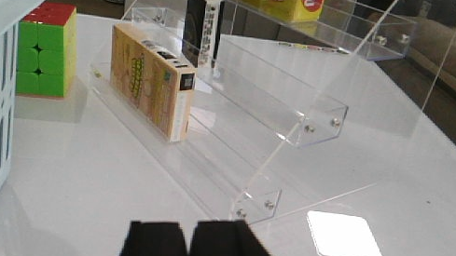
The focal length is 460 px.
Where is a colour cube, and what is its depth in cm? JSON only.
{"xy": [47, 51], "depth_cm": 52.6}
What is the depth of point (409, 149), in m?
0.570
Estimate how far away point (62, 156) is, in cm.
45.2
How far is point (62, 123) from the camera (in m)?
0.508
